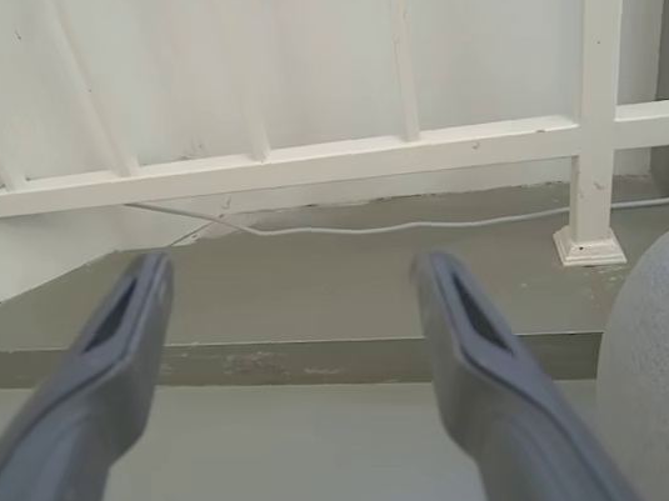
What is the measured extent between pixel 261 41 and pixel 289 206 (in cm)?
28.5

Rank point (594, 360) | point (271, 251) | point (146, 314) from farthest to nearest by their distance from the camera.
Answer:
point (271, 251)
point (594, 360)
point (146, 314)

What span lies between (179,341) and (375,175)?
1.094 feet

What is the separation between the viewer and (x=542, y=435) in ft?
0.249

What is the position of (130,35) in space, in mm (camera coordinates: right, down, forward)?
(-318, -337, 919)

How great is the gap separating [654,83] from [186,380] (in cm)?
78.8

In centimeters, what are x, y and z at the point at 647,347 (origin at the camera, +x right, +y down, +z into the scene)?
(19.0, 5.9, 39.5)

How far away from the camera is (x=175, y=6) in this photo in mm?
911

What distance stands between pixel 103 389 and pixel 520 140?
69.5 centimetres

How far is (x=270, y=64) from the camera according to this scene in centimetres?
94.0

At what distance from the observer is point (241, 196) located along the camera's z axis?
3.374ft

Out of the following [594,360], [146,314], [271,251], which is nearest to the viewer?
[146,314]

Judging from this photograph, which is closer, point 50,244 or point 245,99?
point 245,99

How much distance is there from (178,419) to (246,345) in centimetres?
13.5

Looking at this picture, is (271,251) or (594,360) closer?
(594,360)

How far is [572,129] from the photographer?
2.303ft

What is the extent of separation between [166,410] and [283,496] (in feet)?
0.708

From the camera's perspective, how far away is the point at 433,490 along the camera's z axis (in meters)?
0.648

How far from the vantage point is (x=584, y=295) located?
737mm

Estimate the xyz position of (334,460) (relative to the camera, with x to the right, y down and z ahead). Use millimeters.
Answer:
(0, 234, 698)

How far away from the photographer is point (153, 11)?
3.014ft

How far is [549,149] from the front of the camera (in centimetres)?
71.6
